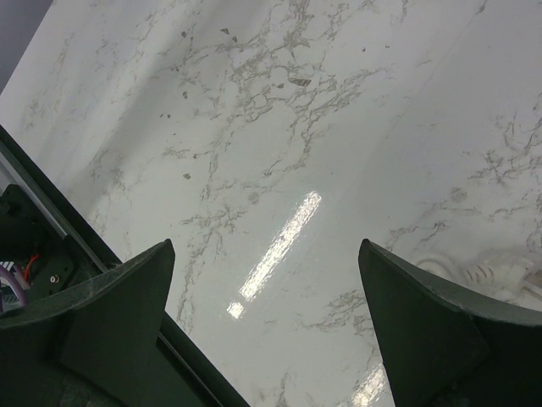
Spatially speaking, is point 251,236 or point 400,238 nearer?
point 400,238

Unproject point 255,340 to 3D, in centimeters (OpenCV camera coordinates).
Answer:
(-1.4, 13.9, 33.7)

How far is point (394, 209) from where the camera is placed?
30.4 cm

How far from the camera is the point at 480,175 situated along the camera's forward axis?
28.1 centimetres

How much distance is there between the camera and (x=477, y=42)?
11.65 inches

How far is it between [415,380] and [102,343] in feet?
0.286

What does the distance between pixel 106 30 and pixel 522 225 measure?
0.567 metres

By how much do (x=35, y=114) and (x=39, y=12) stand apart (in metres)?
0.187

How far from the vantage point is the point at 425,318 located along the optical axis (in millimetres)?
86

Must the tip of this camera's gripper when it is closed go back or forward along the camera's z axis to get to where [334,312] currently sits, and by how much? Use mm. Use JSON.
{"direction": "forward", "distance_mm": 163}

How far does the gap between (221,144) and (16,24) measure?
490mm

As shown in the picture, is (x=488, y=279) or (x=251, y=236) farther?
(x=251, y=236)

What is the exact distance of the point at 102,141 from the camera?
1.499 ft

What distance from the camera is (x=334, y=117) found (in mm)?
337

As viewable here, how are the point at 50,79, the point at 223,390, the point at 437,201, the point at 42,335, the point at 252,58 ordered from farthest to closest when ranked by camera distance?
the point at 50,79, the point at 252,58, the point at 223,390, the point at 437,201, the point at 42,335

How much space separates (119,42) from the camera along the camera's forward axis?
470mm

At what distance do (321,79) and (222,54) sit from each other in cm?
13.3

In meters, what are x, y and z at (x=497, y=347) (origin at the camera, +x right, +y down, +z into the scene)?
(0.041, 0.026, 0.059)

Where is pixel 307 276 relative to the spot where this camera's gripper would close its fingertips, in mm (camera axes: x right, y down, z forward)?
(40, 51, 177)

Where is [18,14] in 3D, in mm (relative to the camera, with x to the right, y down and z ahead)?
(-431, -325, 564)

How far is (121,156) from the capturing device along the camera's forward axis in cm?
44.0

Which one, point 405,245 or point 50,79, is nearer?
point 405,245

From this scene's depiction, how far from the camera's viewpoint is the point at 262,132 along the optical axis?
0.365 m

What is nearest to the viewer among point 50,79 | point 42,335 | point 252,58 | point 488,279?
point 42,335

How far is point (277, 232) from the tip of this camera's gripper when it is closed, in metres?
0.195

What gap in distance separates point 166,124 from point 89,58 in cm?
19.6

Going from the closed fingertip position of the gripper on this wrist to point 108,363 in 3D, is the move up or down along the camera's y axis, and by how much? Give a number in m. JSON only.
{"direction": "down", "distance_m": 0.023}
